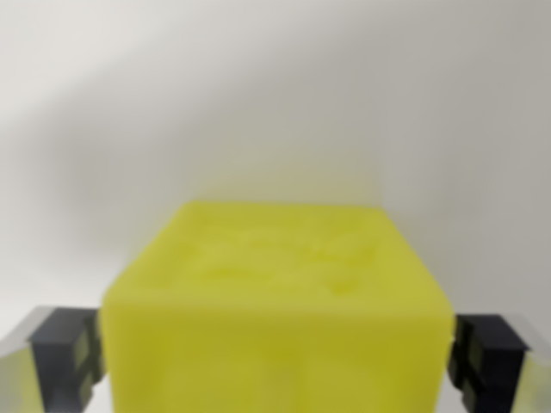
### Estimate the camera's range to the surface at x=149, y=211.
11.7 centimetres

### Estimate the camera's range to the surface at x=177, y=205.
11.6 centimetres

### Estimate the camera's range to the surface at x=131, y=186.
11.5 centimetres

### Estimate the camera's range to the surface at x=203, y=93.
10.8 centimetres

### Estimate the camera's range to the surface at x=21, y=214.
11.7 centimetres

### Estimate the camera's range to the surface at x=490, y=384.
9.1 centimetres

